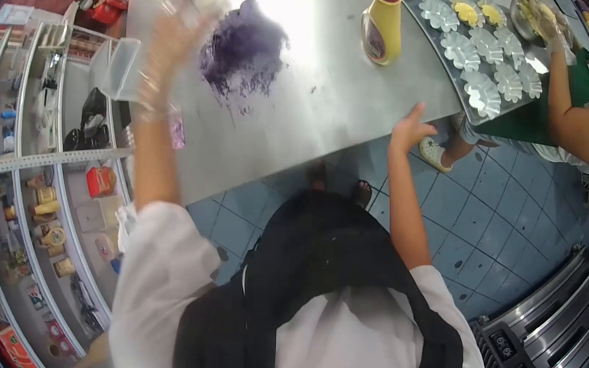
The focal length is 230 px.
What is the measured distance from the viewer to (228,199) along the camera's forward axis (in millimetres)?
1501

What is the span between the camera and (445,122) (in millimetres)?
1133

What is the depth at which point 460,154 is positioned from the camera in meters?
1.004

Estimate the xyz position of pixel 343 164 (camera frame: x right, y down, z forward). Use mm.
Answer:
(284, -114, 1288)

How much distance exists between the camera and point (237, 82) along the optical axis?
1.577 ft

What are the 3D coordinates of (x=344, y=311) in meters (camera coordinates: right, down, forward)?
(0.047, 0.121, 0.185)

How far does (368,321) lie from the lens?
177mm

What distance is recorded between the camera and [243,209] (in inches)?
58.22

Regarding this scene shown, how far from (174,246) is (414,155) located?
1.328 m

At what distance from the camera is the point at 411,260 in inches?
13.11

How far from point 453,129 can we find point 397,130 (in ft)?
3.408

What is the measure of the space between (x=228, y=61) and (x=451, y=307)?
2.098 feet

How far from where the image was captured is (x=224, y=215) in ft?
5.043

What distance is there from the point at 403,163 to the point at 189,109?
1.726ft

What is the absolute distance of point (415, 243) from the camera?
13.51 inches

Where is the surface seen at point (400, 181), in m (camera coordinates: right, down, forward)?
(0.201, -0.006, 0.395)
